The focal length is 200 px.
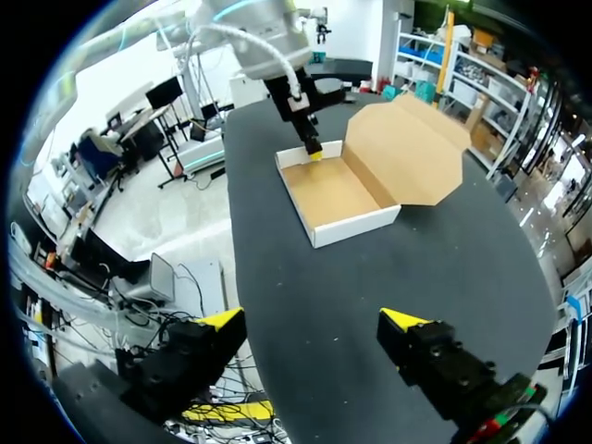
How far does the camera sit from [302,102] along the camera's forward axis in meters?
0.235

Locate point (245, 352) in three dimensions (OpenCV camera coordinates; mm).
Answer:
(-301, 546, 765)

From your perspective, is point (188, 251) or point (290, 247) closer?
point (290, 247)

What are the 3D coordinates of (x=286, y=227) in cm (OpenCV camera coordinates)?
(-3.6, -1.6, 30.2)

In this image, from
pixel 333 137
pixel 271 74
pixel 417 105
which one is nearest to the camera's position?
pixel 271 74

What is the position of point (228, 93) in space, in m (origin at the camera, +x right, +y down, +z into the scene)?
(-1.290, -2.302, 2.282)

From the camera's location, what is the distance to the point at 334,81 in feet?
0.784

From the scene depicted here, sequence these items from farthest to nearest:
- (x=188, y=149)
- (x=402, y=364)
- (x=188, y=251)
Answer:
(x=188, y=149) → (x=188, y=251) → (x=402, y=364)

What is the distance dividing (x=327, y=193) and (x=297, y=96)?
178 millimetres

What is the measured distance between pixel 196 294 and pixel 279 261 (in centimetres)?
88.2

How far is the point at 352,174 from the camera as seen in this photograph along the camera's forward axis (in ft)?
1.194

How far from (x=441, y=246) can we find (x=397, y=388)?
235 mm

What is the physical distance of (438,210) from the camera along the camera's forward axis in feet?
1.048

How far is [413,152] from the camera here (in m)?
0.263

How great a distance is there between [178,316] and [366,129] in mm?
1129

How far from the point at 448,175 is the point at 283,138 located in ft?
1.280

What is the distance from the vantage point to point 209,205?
1367 millimetres

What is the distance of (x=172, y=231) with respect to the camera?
4.094 feet

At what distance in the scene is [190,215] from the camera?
4.358 ft

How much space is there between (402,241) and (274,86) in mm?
302

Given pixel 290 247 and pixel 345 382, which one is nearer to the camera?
pixel 345 382

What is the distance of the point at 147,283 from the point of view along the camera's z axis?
0.691 meters

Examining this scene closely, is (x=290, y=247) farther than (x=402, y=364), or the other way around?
(x=290, y=247)
